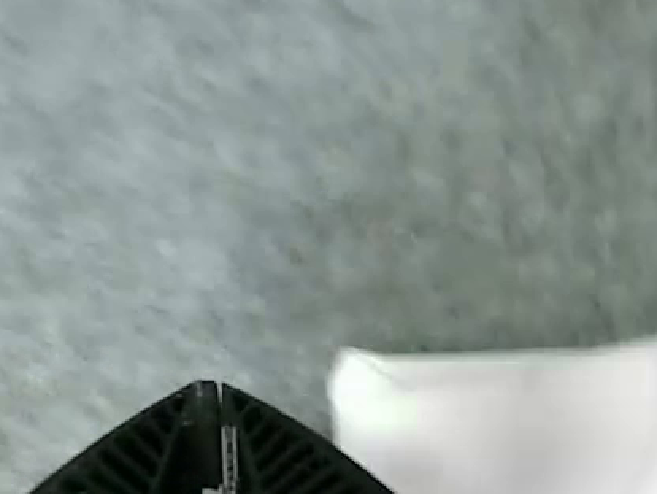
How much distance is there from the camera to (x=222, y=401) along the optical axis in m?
0.123

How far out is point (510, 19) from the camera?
0.460 feet

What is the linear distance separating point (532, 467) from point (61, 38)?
12.9 centimetres

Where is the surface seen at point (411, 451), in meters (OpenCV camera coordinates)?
(0.018, 0.043, 0.154)

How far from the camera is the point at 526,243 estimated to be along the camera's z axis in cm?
14.9

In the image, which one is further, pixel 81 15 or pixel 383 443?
pixel 383 443

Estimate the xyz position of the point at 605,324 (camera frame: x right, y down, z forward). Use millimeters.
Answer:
(56, 16, 155)

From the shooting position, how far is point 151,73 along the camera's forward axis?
5.14 inches

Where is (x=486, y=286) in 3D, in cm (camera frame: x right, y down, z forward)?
(3.1, 0.8, 14.9)

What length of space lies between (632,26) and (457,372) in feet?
0.240

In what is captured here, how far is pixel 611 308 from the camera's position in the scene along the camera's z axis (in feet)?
0.509

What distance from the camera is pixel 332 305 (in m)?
0.144

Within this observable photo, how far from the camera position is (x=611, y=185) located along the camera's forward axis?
0.491ft

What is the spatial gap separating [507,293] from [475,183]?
0.077 ft

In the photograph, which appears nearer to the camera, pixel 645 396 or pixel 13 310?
pixel 13 310

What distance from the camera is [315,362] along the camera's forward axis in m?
0.146

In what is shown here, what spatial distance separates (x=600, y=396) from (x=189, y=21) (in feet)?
0.370

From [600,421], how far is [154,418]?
3.85 inches

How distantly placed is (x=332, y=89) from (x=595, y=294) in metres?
0.068

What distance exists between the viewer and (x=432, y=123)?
0.141 m
